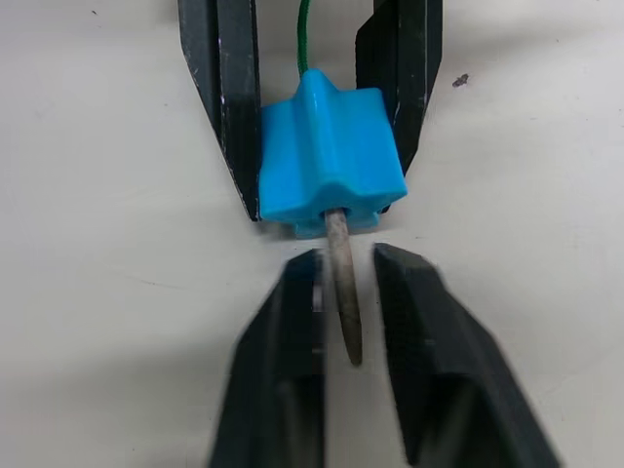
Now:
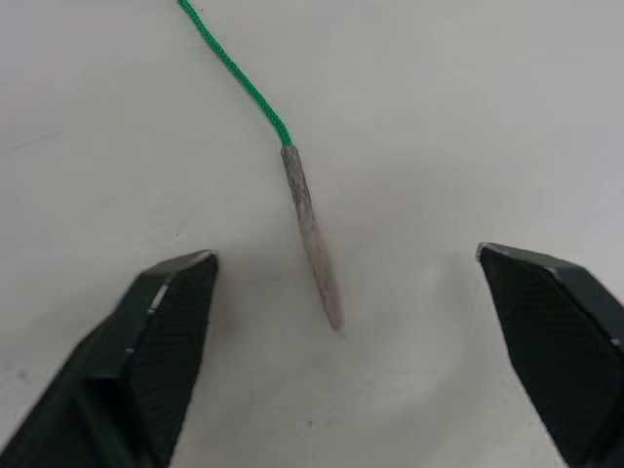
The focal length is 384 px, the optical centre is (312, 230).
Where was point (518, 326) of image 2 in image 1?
on the gripper
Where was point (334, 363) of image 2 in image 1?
out of view
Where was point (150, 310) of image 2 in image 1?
on the gripper
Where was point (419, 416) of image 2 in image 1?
out of view
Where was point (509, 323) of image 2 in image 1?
on the gripper
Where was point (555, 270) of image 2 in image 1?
on the gripper
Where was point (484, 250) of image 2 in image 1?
on the gripper
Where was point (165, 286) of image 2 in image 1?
on the gripper
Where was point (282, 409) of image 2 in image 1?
out of view
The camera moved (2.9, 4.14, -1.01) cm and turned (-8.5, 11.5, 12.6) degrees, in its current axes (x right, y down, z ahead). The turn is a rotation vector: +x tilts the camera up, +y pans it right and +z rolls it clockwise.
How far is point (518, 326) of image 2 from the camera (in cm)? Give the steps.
Same point in image 1: it moves with the camera, so can't triangulate
Depth ≈ 8.6 cm
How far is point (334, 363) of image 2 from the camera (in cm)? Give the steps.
Same point in image 1: out of view, so can't triangulate
Depth ≈ 10.7 cm
